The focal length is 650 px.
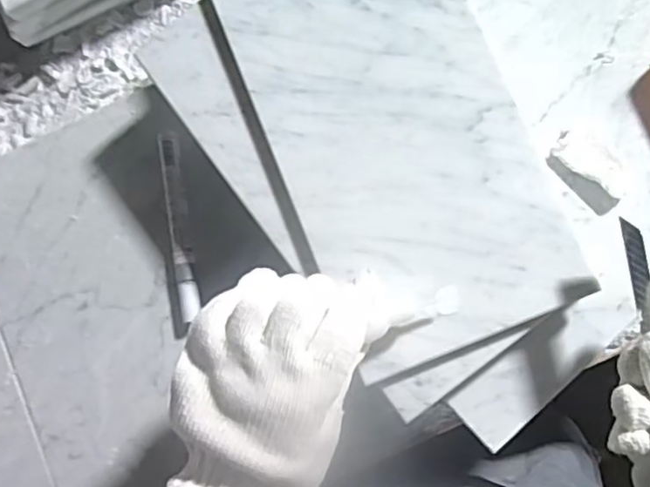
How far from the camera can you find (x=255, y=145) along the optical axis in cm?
42.9

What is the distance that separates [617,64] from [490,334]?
230 millimetres

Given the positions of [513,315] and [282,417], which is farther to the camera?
[513,315]

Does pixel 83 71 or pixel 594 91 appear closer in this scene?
pixel 594 91

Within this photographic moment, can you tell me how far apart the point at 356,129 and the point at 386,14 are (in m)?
0.077

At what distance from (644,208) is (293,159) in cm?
24.7

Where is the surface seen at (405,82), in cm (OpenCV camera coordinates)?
(5.1, -10.1, 40.6)

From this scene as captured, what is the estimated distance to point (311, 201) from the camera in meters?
0.407

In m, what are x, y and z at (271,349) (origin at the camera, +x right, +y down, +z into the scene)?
(-0.025, 0.052, 0.319)

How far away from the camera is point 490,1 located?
48.0 cm

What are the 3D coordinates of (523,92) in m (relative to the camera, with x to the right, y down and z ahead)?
(0.146, -0.111, 0.467)

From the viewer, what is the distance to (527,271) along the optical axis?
0.374 m

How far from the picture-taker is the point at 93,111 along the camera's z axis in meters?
0.548

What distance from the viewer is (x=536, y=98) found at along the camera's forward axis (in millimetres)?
465

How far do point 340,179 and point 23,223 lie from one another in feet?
0.919

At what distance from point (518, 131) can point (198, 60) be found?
0.217 m

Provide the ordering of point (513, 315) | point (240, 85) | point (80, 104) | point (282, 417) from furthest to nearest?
1. point (80, 104)
2. point (240, 85)
3. point (513, 315)
4. point (282, 417)

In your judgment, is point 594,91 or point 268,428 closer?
point 268,428

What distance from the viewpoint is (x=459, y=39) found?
0.401m

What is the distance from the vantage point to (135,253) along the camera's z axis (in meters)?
0.515

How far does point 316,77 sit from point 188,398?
0.698 ft

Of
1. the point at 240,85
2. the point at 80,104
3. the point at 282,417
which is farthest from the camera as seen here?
the point at 80,104

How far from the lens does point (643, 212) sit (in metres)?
0.438
